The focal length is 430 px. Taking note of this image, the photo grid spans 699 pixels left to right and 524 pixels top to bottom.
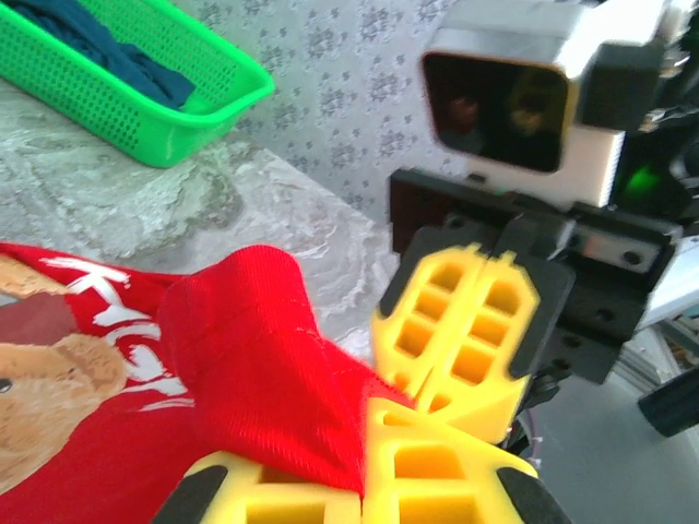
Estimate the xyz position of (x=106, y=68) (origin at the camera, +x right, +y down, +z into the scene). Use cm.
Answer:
(-28.6, -22.4, 48.8)

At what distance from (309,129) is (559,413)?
1.873 feet

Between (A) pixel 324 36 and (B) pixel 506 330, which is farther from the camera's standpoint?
(A) pixel 324 36

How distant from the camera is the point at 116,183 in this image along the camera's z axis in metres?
0.456

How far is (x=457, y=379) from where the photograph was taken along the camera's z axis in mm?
122

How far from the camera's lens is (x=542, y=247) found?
13.7cm

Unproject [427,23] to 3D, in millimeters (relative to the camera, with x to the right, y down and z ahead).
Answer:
(101, -332, 589)

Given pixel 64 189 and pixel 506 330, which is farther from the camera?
pixel 64 189

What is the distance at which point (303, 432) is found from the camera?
0.218 feet

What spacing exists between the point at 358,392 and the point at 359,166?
66.3 cm

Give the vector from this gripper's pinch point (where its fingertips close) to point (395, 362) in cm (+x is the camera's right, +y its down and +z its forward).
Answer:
(1.1, -0.5, 3.5)

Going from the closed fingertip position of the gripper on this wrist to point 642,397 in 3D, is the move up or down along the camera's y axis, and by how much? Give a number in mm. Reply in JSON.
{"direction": "down", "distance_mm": 193}

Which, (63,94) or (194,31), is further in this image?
(194,31)

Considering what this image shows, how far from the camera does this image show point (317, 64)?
65.6cm

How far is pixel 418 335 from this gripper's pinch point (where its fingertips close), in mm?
46

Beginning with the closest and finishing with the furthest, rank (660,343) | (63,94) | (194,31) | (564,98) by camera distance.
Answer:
(564,98)
(63,94)
(194,31)
(660,343)

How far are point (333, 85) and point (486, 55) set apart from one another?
0.603 m

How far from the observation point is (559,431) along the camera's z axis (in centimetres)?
55.3

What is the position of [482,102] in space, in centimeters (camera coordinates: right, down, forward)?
(3.7, -4.6, 12.3)

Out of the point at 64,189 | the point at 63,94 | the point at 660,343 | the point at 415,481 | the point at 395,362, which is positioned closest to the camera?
the point at 415,481

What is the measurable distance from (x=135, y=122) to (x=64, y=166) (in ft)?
0.275

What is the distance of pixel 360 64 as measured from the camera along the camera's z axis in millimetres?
640

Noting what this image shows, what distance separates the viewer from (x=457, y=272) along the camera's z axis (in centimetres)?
14.1

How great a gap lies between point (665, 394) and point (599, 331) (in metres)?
0.682

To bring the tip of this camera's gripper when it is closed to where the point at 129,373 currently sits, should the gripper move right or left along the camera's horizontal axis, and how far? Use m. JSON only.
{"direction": "left", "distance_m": 0.154}

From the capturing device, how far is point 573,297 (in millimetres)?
158

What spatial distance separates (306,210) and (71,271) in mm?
338
